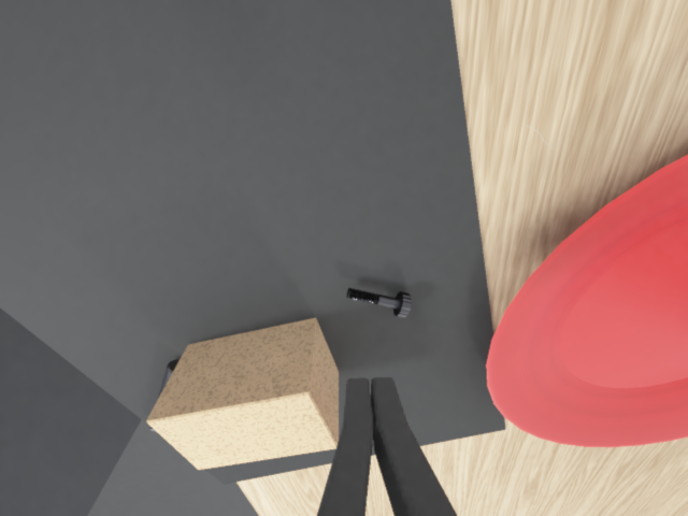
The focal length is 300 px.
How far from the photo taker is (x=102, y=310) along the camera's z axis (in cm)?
17.9

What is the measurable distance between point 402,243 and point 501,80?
0.265 ft

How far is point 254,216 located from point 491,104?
0.117 m

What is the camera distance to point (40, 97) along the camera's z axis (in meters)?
0.121

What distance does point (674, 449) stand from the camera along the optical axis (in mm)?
281

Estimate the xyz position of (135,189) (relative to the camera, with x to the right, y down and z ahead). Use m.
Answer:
(-0.097, -0.032, 0.141)

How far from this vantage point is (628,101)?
0.126 m

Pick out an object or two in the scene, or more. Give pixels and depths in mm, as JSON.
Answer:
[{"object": "bolt", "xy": [397, 303], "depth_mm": 168}, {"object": "box", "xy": [252, 397], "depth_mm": 147}]

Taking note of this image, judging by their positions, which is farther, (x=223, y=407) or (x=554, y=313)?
(x=554, y=313)

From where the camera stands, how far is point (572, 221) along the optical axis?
6.10 inches

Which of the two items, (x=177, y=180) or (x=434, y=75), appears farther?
(x=177, y=180)

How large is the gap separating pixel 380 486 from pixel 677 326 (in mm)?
285

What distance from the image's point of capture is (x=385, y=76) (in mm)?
119

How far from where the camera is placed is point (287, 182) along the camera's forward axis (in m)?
0.140

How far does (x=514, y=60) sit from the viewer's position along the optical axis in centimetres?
11.8

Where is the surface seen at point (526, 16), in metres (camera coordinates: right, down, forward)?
(0.067, -0.089, 0.111)

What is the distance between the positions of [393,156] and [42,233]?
17.8 cm

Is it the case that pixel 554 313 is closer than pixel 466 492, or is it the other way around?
pixel 554 313
